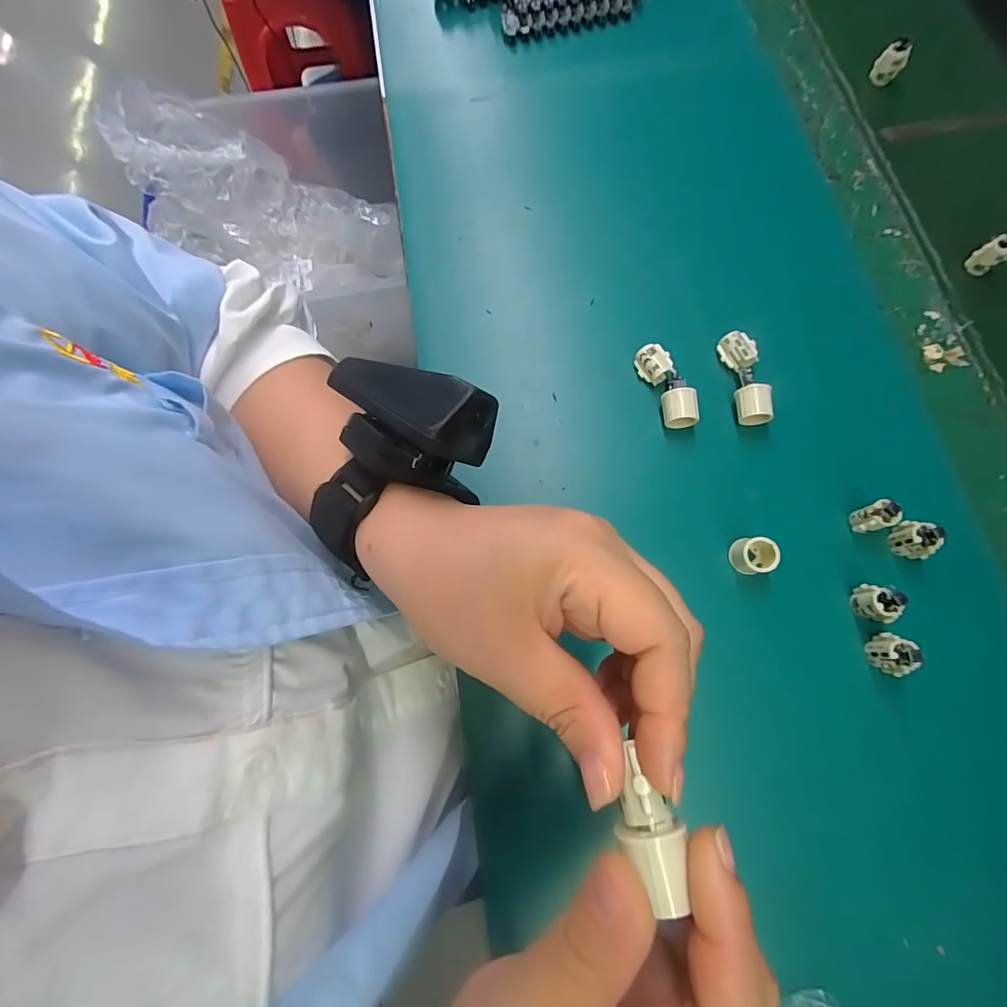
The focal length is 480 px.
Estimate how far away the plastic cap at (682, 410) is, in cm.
28.8
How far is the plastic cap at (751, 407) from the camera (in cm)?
29.0
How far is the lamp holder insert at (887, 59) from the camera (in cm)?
36.9
